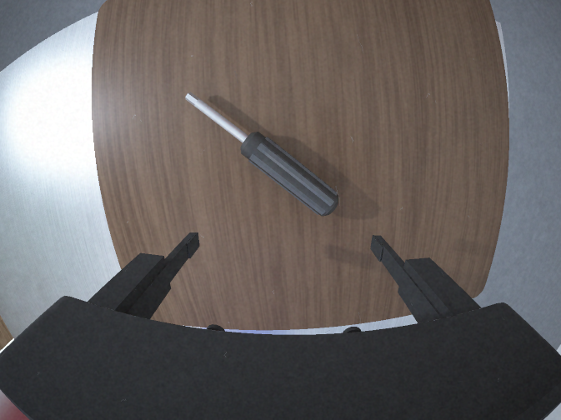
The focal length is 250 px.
(1) If I wanted my jaws lined up with the screwdriver located at <277, 164>, how far would I slide sideways? I need it in millimeters.
Solution: Left by 5mm
(2) Along the gripper frame's vertical axis, how far is the screwdriver located at <277, 164> from where the gripper points? I need it in millimeters.
Solution: Up by 44mm
(3) My fingers need to get to pixel <503, 130>. Left or right, up or down, forward or back, by how much each? I need it in millimeters.
Solution: Right by 209mm, up by 84mm, forward by 40mm
